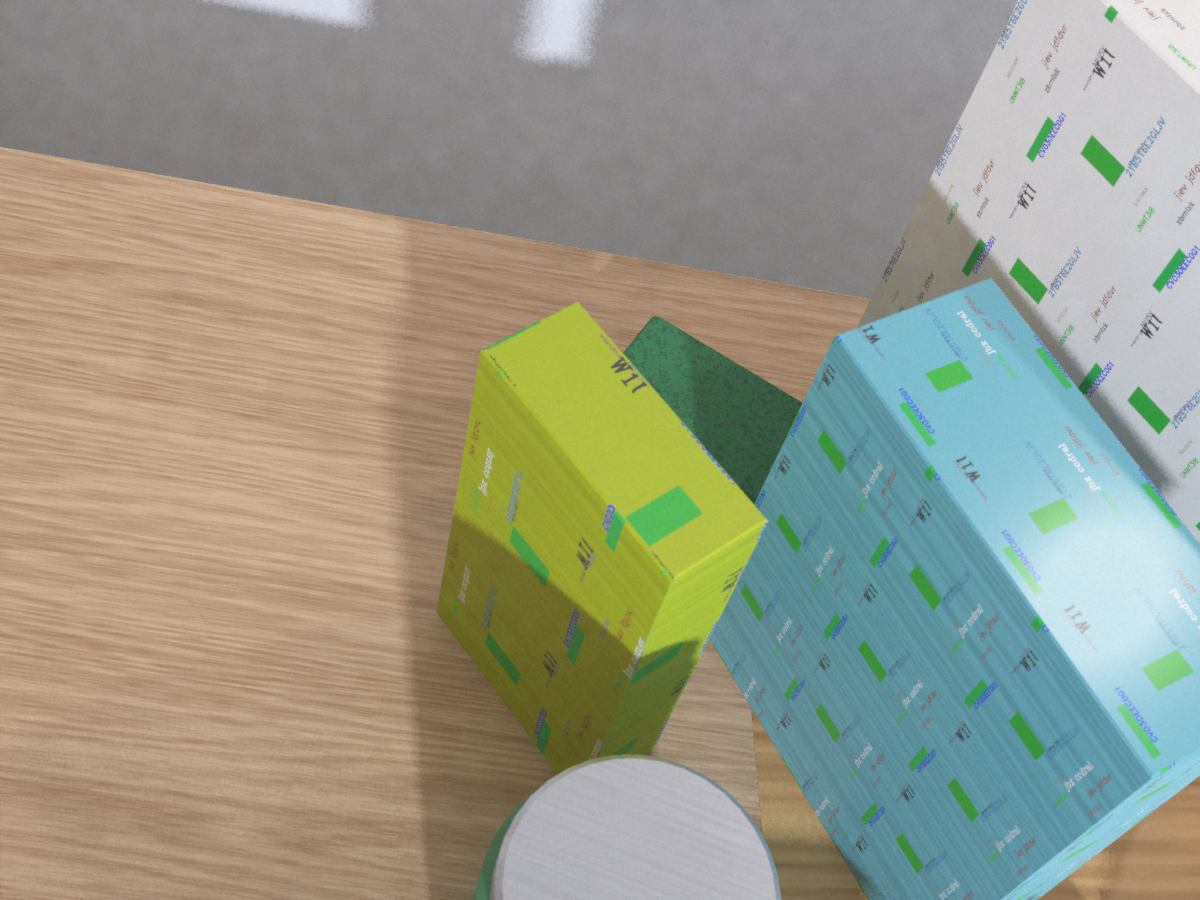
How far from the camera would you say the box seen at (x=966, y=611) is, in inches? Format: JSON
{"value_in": 18.8}
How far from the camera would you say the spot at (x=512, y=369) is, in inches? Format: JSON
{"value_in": 19.2}
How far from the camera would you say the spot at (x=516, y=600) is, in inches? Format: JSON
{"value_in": 22.1}
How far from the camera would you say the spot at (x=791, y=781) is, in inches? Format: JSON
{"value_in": 24.6}
